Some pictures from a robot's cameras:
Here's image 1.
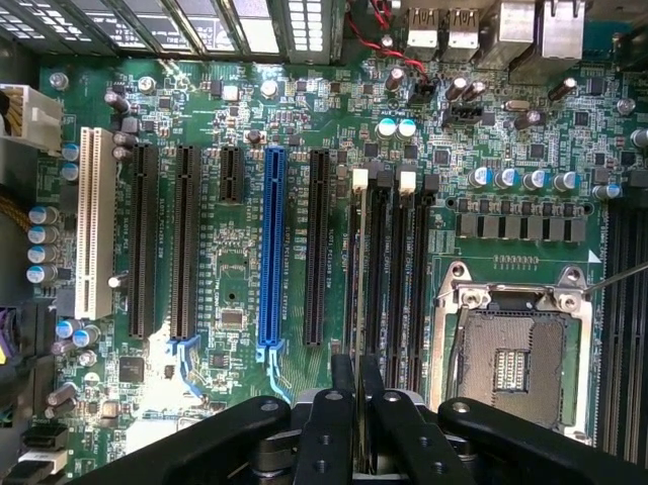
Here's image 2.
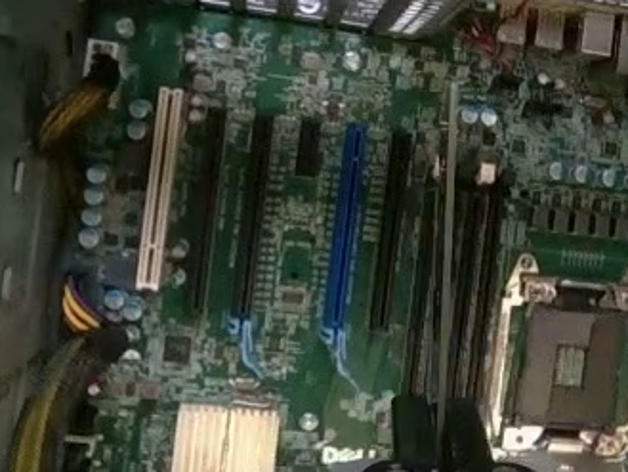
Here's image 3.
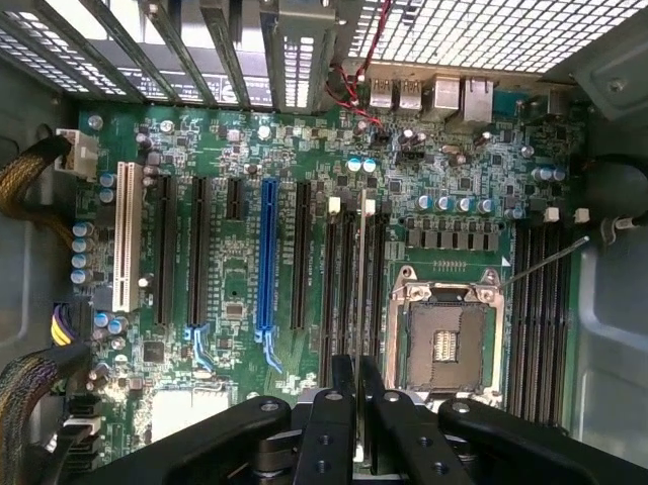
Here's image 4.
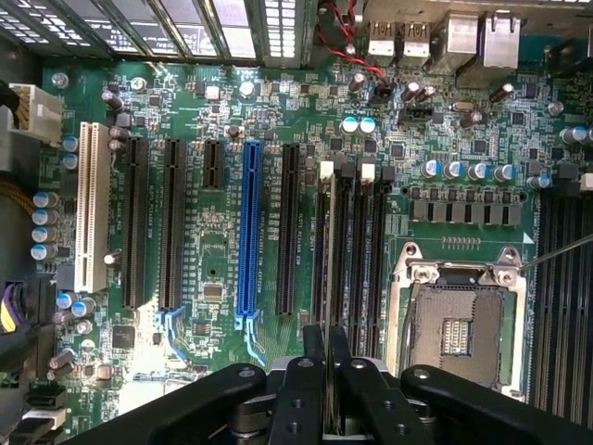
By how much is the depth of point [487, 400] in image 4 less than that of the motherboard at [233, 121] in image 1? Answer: 10.2 centimetres
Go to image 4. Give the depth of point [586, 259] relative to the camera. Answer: ~20.0 centimetres
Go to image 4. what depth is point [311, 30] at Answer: ~15.8 centimetres
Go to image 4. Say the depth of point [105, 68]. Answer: ~19.5 centimetres
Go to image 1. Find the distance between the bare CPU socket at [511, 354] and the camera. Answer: ~18.9 centimetres
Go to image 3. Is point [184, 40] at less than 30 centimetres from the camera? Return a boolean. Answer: true
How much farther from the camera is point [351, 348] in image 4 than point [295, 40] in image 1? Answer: 2.9 centimetres
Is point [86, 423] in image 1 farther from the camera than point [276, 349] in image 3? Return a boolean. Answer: false
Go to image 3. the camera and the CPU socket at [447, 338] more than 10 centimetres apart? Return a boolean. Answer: true
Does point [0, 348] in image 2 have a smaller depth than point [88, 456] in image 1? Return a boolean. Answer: false
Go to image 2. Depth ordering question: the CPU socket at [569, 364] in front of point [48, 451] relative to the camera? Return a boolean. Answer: false
